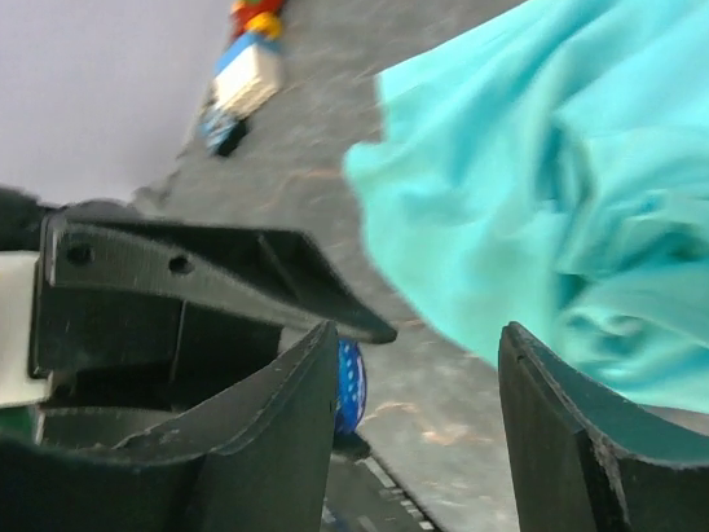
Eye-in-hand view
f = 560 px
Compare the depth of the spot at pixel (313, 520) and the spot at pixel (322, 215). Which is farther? spot at pixel (322, 215)
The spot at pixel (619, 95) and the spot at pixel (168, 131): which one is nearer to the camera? spot at pixel (619, 95)
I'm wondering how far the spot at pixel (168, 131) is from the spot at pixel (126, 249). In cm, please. 61.6
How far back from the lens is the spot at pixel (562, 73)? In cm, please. 31.1
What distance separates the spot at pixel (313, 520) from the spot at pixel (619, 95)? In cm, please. 24.0
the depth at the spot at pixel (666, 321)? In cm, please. 21.4
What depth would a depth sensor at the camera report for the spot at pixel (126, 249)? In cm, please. 20.4
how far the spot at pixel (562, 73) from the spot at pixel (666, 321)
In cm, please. 16.6
